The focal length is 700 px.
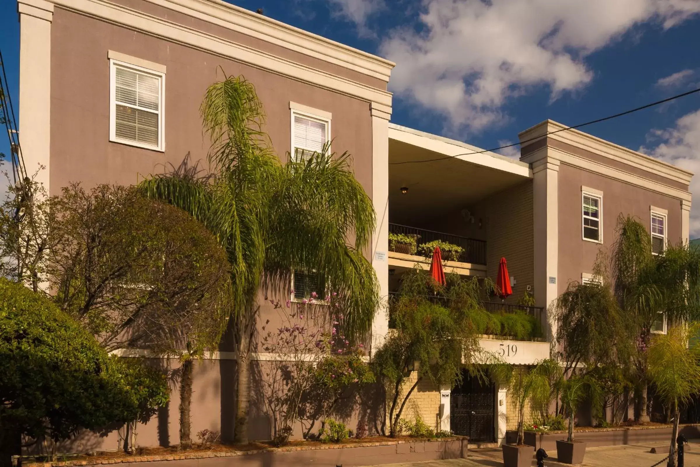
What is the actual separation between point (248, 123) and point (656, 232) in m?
16.3

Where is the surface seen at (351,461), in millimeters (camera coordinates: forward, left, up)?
(14578, -33, -4758)

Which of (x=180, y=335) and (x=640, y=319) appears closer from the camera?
(x=180, y=335)

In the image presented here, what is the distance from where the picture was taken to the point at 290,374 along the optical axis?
15.4 m

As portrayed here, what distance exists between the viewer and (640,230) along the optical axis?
23141 mm

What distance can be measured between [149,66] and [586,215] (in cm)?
1465

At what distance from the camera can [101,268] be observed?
10508mm

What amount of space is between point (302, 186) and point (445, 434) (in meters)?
7.34

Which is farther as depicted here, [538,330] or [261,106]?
[538,330]

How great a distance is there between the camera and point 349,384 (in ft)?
51.3

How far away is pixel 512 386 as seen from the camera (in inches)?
790

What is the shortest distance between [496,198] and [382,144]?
24.3 feet

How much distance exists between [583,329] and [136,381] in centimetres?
1268

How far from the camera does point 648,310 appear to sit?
851 inches

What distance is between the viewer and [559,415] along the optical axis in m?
20.0

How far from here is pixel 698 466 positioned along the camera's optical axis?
54.9 ft

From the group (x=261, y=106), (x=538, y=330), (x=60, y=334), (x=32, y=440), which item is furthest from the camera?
(x=538, y=330)

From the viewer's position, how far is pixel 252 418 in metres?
14.7

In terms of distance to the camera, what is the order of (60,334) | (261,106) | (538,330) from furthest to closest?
1. (538,330)
2. (261,106)
3. (60,334)

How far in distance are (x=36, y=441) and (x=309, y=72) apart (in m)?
9.91

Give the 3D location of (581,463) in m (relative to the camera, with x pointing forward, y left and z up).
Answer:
(16.78, -5.56, -5.51)

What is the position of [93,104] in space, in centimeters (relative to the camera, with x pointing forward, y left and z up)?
(1366, 502, 252)

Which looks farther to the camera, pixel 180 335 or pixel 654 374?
pixel 654 374
